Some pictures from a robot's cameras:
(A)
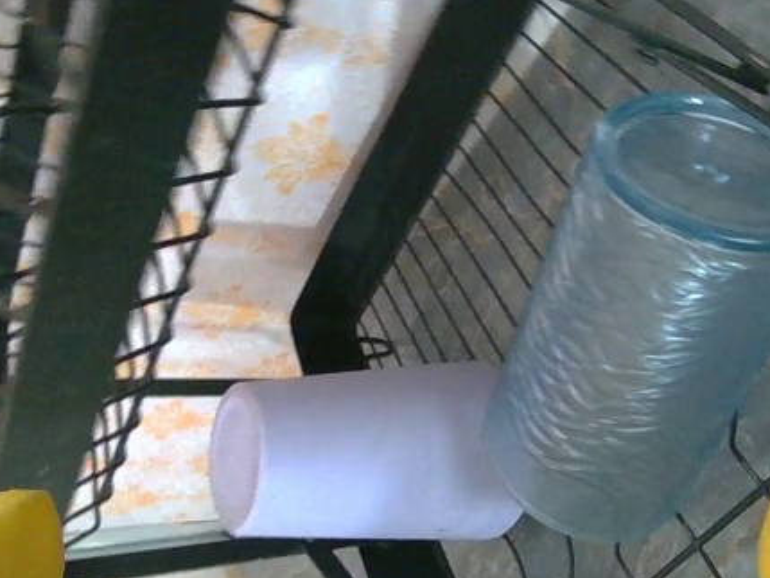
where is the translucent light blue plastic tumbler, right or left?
Right.

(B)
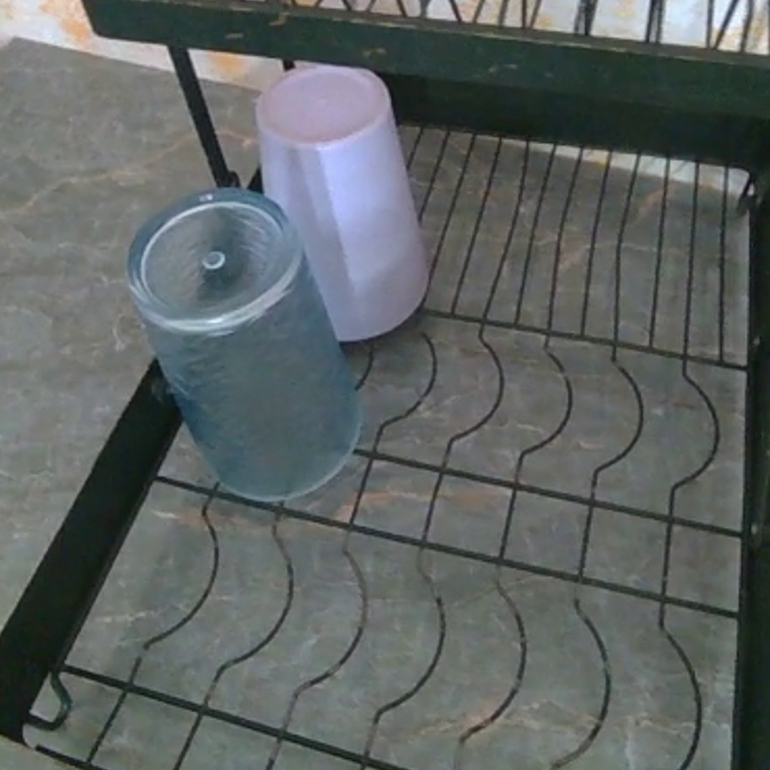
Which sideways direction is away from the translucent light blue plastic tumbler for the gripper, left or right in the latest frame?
Right.

